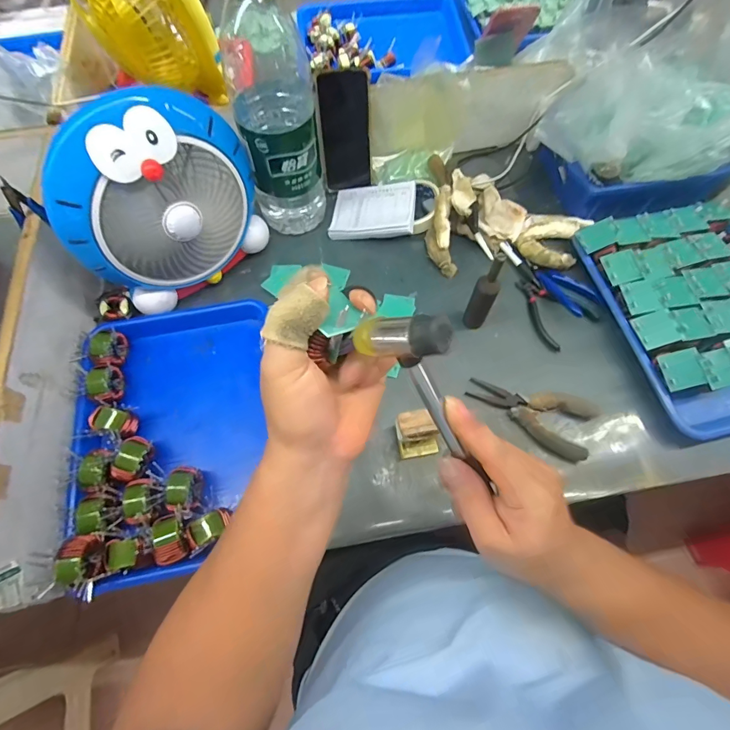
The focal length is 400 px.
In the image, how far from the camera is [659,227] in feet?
1.89

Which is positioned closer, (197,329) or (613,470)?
(613,470)

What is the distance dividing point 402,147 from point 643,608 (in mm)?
665

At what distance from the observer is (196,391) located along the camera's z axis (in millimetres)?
542

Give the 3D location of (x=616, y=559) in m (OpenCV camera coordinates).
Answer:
(0.192, 0.148, 0.306)

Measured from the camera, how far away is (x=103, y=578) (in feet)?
1.35

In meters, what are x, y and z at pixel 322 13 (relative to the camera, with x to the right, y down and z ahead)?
(-0.089, -0.736, 0.839)

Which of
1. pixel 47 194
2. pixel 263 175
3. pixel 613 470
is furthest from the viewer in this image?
pixel 263 175

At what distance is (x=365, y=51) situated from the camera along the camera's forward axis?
79.1 cm

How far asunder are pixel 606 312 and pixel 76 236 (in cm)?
66.7

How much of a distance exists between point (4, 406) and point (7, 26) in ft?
3.49

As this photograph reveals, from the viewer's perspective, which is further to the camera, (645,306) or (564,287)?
(564,287)

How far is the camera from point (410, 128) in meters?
0.63

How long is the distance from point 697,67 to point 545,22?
1.206ft

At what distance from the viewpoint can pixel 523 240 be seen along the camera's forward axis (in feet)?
2.00

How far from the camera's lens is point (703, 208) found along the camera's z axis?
59.6cm

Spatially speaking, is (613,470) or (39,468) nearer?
(39,468)

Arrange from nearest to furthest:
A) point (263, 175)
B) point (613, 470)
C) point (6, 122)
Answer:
point (613, 470)
point (263, 175)
point (6, 122)

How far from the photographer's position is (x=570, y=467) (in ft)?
1.62

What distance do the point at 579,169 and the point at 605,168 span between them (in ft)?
0.12

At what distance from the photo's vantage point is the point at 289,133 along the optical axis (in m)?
0.51

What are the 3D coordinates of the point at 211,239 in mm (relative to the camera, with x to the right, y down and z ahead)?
(-212, -174, 555)

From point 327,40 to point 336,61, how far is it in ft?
0.20
